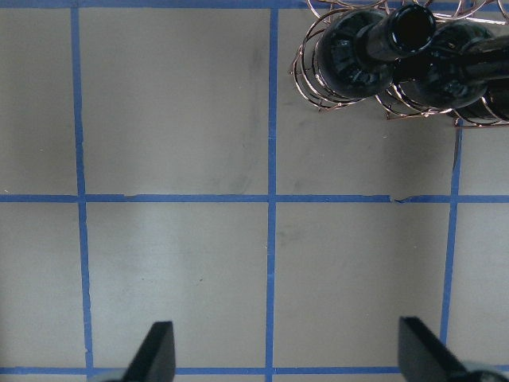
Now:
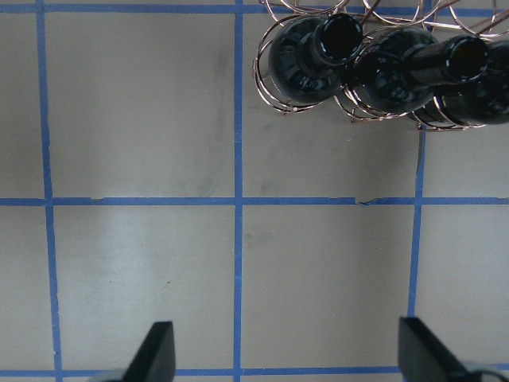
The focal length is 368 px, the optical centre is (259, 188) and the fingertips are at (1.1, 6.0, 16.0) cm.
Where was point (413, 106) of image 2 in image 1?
[465, 101]
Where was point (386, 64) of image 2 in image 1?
[438, 59]
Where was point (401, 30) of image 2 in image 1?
[451, 25]
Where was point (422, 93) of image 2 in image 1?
[476, 88]
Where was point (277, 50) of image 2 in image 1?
[327, 44]
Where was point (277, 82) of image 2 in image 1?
[325, 76]
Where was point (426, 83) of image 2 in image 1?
[482, 78]
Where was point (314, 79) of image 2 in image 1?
[367, 72]
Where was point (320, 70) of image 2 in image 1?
[373, 64]
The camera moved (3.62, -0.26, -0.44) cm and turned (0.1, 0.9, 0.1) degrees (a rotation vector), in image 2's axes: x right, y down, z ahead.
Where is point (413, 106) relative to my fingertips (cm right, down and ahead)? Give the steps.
Match in image 1: (465, 101)
Lens distortion: small
Without the rotation = (465, 101) rotated by (-0.1, -0.9, -0.1) degrees = (457, 102)
Disparity in x = 457 - 413 = 44 px
Pixels from centre = 457 - 259 = 198 px
Depth = (focal length * move right - pixels from centre * move ahead) / disparity = (368 * 3.62 - 198 * (-0.44)) / 44 = (1332.16 - (-87.12)) / 44 = 1419.28 / 44 = 32.3 cm
Right of the camera = (x - centre x) * depth / focal length = (413 - 259) * 32.3 / 368 = 13.5 cm
Down from the camera = (y - centre y) * depth / focal length = (106 - 188) * 32.3 / 368 = -7.2 cm
Offset = (right, down, depth) - fingertips = (13.5, -7.2, 32.3) - (1.1, 6.0, 16.0) = (12.4, -13.2, 16.3) cm
Between the fingers? no
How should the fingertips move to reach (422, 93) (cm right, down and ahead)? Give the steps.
Match in image 1: (476, 88)
Lens distortion: small
Without the rotation = (476, 88) rotated by (-0.1, -0.9, -0.1) degrees = (468, 89)
Disparity in x = 468 - 422 = 46 px
Pixels from centre = 468 - 259 = 209 px
Depth = (focal length * move right - pixels from centre * move ahead) / disparity = (368 * 3.62 - 209 * (-0.44)) / 46 = (1332.16 - (-91.96)) / 46 = 1424.12 / 46 = 31.0 cm
Right of the camera = (x - centre x) * depth / focal length = (422 - 259) * 31.0 / 368 = 13.7 cm
Down from the camera = (y - centre y) * depth / focal length = (93 - 188) * 31.0 / 368 = -8.0 cm
Offset = (right, down, depth) - fingertips = (13.7, -8.0, 31.0) - (1.1, 6.0, 16.0) = (12.6, -14.0, 15.0) cm
Between the fingers? no
